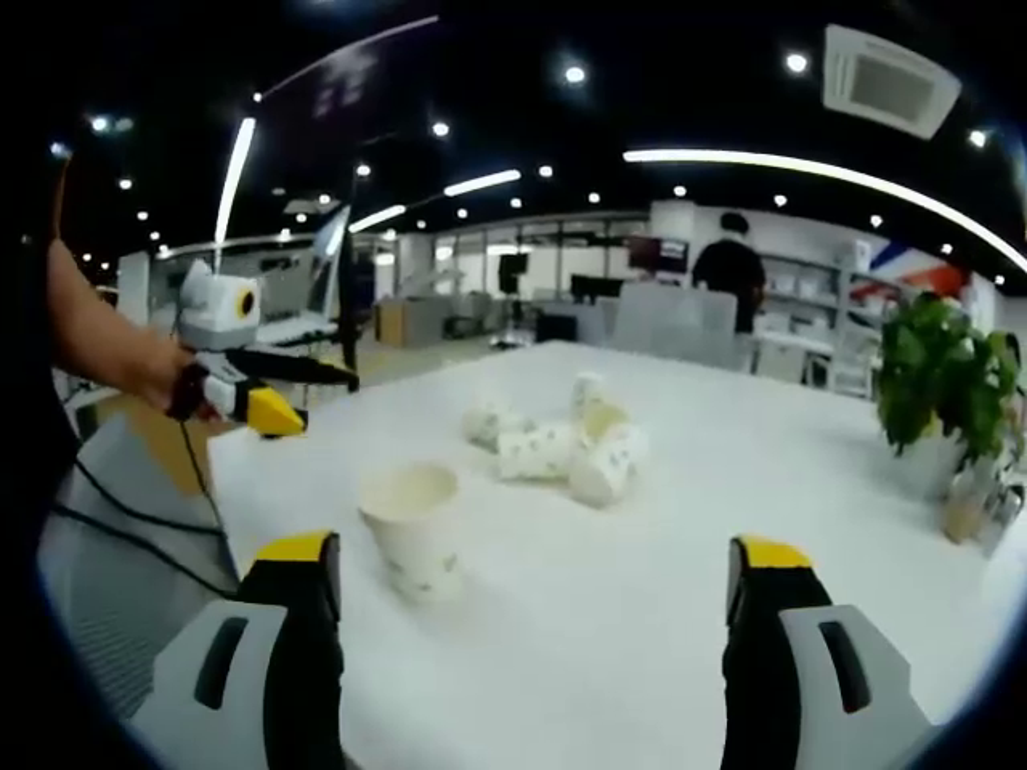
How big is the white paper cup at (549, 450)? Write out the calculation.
Real size ≈ 8.6 cm
Endpoints: (499, 450), (578, 450)
Size in the image = 578 − 499 = 79 px
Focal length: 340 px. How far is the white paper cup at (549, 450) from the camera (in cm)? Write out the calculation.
Distance from the camera = focal length × real size ÷ size in the image = 340 × 8.6 ÷ 79 = 37.0 cm
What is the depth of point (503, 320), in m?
5.973
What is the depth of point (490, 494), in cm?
35.9
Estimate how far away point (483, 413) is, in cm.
45.0
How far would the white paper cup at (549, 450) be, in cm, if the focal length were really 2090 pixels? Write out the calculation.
Distance from the camera = focal length × real size ÷ size in the image = 2090 × 8.6 ÷ 79 = 227.5 cm
